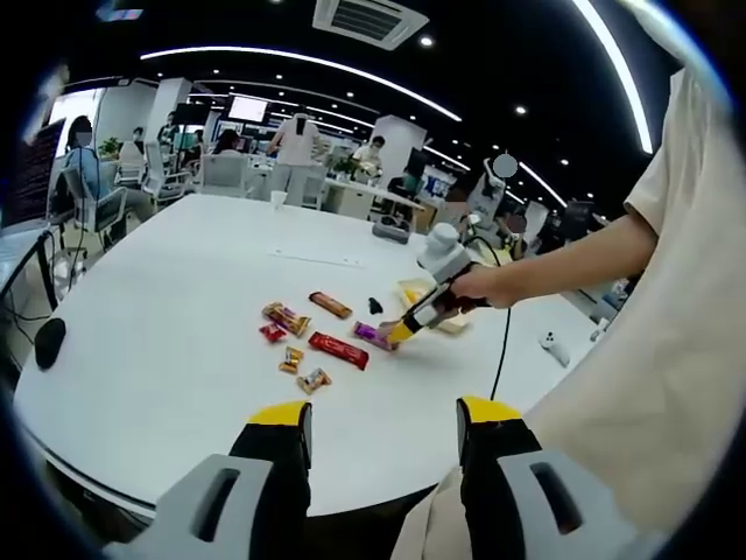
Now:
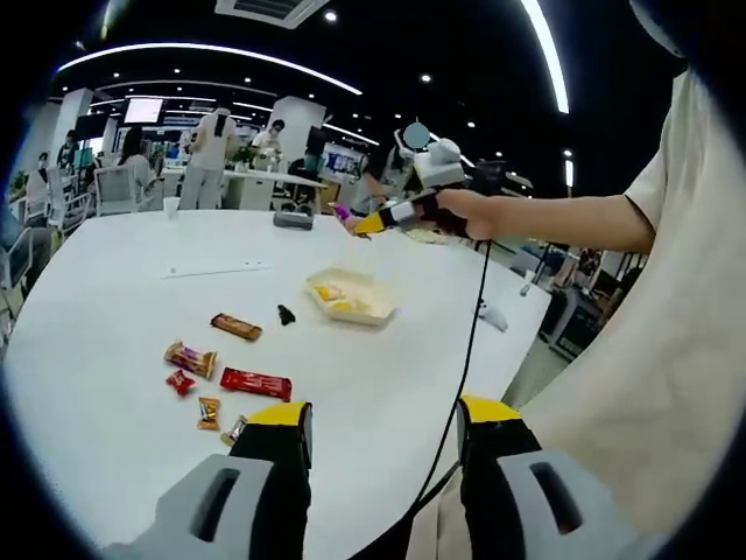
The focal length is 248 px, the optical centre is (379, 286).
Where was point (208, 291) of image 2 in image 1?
[309, 273]
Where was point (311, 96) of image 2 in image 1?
[413, 118]
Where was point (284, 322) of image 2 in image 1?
[373, 311]
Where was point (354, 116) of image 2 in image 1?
[454, 142]
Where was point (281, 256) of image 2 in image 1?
[377, 260]
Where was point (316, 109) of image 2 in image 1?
[417, 131]
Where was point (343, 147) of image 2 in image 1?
[442, 172]
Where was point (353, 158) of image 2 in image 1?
[450, 183]
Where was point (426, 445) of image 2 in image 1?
hidden
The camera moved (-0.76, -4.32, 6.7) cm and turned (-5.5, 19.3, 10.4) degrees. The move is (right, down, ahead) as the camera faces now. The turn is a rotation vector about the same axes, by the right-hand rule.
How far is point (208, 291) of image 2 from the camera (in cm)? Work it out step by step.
Same point in image 1: (309, 273)
Lens distortion: too large to triangulate
Depth ≈ 41.2 cm
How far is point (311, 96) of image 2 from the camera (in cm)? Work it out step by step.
Same point in image 1: (413, 118)
Lens distortion: too large to triangulate
Depth ≈ 432.0 cm
